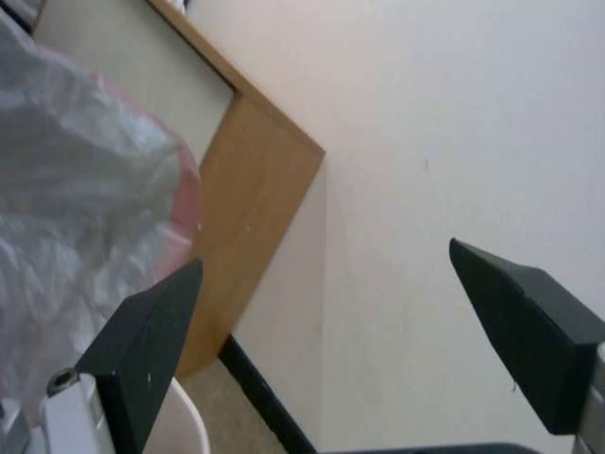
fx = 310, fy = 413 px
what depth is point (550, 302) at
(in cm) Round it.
8 cm from the camera.
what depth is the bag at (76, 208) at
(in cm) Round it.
24 cm from the camera.
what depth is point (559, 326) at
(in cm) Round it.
7 cm from the camera.
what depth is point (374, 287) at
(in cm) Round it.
62 cm from the camera.
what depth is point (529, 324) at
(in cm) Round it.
8 cm from the camera.
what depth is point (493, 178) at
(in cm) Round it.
55 cm from the camera.
